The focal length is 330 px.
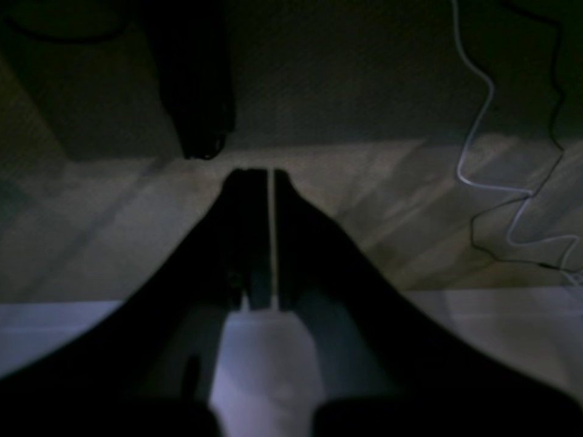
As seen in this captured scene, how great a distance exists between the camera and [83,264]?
0.930 metres

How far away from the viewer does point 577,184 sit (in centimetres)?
84.1

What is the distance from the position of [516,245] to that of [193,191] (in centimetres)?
92.3

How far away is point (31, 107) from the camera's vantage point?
58.5 centimetres

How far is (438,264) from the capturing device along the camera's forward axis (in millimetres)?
1060

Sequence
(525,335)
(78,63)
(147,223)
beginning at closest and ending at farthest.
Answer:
(78,63), (147,223), (525,335)

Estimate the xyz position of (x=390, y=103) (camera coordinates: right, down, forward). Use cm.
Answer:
(18.5, -21.7, 64.2)

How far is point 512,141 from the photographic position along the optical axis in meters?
0.731

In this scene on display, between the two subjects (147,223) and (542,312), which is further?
(542,312)

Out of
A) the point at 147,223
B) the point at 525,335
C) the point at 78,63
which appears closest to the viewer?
the point at 78,63

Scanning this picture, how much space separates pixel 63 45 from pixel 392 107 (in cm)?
58.0

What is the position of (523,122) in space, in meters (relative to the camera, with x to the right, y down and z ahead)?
(0.464, -0.193, 0.697)

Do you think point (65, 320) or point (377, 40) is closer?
point (377, 40)

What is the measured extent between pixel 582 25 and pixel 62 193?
41.57 inches

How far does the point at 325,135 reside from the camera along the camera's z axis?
0.683m

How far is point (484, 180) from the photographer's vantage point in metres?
0.806

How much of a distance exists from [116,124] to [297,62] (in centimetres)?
36.7

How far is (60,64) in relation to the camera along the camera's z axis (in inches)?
21.07

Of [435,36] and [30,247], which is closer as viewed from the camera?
[435,36]

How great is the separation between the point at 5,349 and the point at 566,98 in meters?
1.684

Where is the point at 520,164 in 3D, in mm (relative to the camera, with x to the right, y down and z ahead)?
(508, -121, 776)

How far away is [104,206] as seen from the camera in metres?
0.776

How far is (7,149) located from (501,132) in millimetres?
1019
